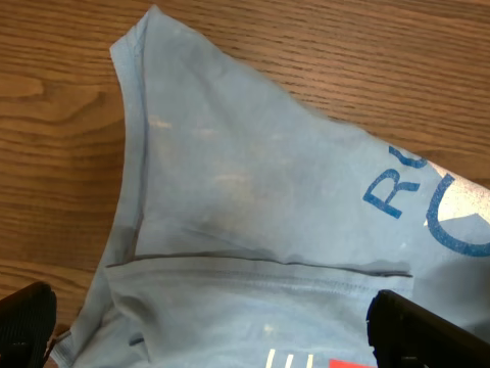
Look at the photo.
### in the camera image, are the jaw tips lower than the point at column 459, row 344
no

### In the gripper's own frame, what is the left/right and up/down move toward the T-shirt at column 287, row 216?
4.7 centimetres to the right and 4.1 centimetres down

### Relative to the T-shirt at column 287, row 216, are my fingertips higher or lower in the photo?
lower

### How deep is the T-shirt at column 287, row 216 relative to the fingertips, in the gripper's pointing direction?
11.4 centimetres

